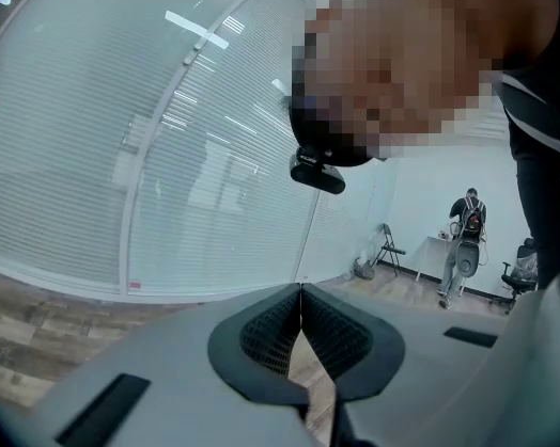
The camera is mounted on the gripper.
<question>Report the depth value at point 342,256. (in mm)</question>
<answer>1681 millimetres.</answer>
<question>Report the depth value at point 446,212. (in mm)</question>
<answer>1916 millimetres.</answer>
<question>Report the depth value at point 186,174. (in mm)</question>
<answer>627 millimetres.</answer>
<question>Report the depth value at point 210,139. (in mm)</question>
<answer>638 millimetres.</answer>
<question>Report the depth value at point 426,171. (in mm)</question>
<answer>2149 millimetres.</answer>
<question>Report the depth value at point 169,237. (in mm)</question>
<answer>653 millimetres.</answer>
